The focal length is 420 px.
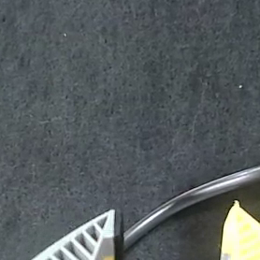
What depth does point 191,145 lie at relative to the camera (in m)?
0.113

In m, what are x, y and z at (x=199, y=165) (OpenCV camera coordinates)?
(0.019, 0.009, 0.111)

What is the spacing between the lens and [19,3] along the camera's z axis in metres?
0.142

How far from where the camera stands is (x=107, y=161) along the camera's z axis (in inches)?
4.78

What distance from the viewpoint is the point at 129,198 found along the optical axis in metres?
0.117

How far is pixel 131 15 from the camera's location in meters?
0.127

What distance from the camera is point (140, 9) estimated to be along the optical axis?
0.126 m

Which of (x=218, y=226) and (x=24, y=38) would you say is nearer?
(x=218, y=226)

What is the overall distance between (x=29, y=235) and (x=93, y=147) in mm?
33

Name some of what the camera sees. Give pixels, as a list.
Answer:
- cord (223, 185)

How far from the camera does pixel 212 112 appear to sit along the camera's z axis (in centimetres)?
11.3

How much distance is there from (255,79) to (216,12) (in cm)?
2.2

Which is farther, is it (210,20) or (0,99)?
(0,99)

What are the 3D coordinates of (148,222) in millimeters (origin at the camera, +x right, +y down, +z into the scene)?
(5, 25, 113)

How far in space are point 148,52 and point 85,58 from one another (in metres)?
0.020

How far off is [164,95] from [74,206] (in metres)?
0.041

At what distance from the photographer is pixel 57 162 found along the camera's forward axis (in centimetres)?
12.7
